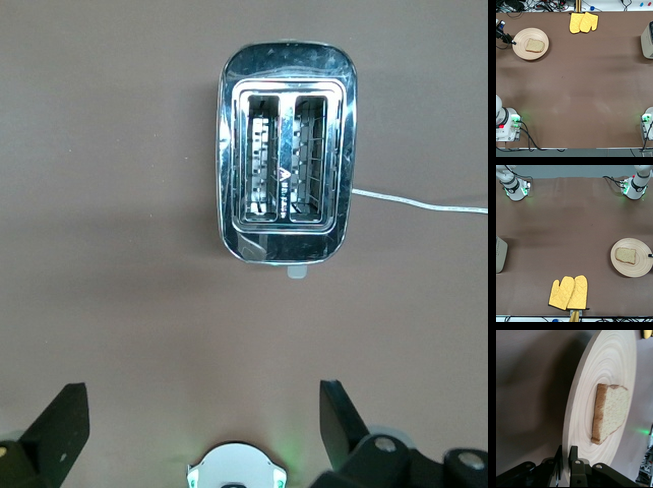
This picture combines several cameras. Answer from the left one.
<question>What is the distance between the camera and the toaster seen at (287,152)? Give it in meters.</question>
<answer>0.436</answer>
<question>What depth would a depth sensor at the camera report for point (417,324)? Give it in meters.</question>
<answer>0.679</answer>
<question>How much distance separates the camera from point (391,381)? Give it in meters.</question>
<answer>0.704</answer>
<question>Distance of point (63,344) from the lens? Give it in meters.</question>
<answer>0.694</answer>
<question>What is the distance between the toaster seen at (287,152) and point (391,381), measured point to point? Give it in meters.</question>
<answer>0.486</answer>
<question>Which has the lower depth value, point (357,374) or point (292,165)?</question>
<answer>point (292,165)</answer>
